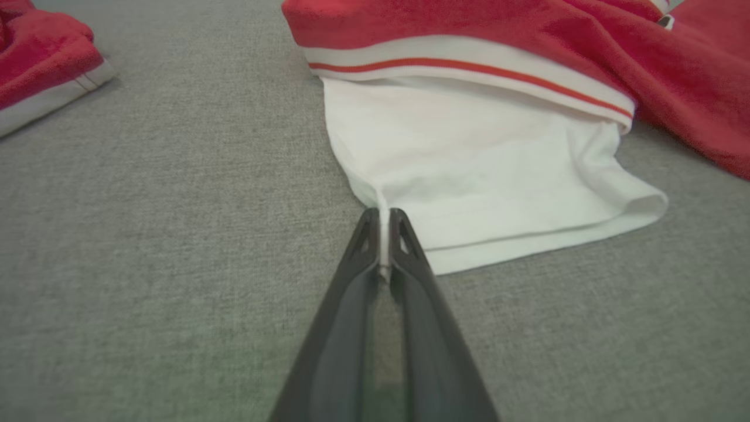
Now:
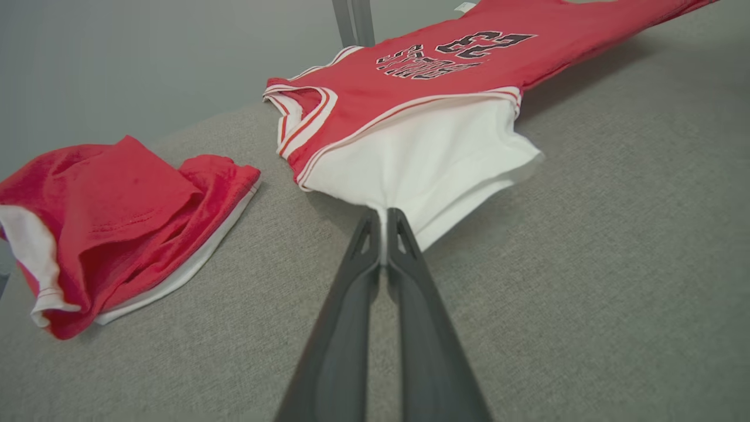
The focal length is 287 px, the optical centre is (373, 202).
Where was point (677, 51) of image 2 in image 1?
out of view
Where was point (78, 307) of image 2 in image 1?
out of view
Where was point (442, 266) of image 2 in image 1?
[287, 348]
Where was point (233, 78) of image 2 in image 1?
out of view
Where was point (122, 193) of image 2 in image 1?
out of view
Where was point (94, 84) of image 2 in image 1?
out of view
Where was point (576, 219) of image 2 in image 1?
[608, 347]
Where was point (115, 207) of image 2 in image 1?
out of view
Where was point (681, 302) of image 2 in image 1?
out of view
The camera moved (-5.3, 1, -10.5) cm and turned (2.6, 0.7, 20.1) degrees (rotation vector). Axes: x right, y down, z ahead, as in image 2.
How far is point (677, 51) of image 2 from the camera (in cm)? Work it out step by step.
Match in image 1: out of view, so can't triangulate
Estimated depth ≈ 28.5 cm
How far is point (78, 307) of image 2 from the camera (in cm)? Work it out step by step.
Match in image 1: out of view, so can't triangulate
Estimated depth ≈ 17.9 cm
